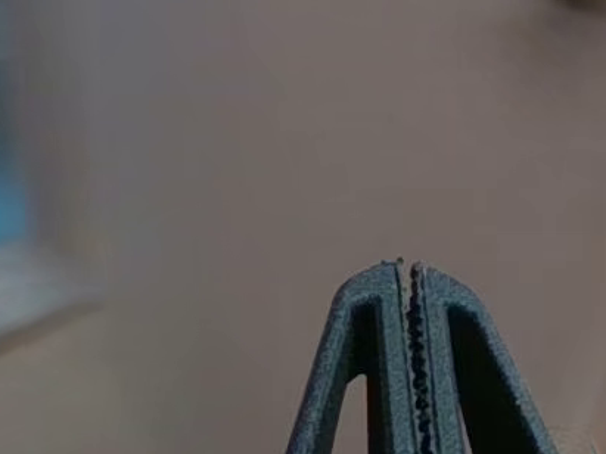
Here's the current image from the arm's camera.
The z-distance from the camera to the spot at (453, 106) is 53.5 centimetres.
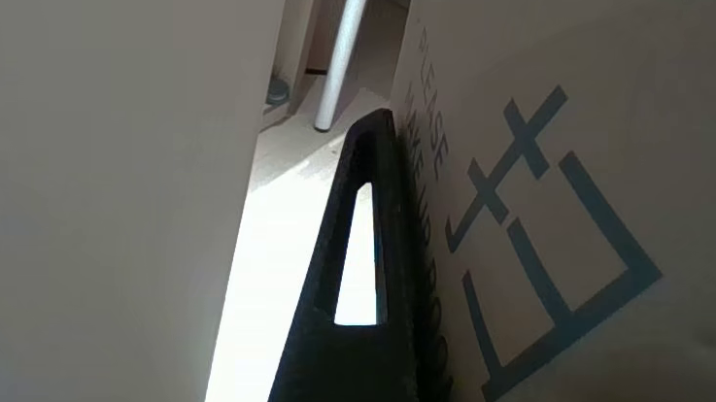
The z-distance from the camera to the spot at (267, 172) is 136.6 centimetres.
